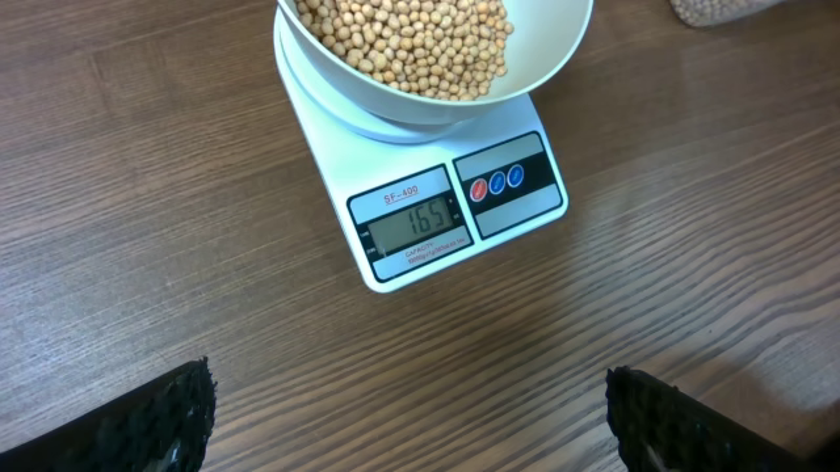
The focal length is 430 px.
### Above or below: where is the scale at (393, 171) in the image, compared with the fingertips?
In the image, the scale at (393, 171) is above the fingertips.

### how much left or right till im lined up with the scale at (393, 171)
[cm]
Best guess: 1.7 cm left.

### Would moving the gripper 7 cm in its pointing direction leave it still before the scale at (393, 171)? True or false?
true

